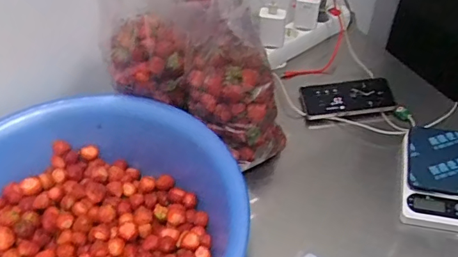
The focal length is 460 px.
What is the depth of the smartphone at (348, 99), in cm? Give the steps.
Edge pixels: (300, 105), (393, 94)
Real size across the view ≈ 17.1 cm
Apparent size = sqrt((393 - 300)^2 + (105 - 94)^2) = 94 px
Depth = focal length * real size / apparent size = 460 * 17.1 / 94 = 83.7 cm
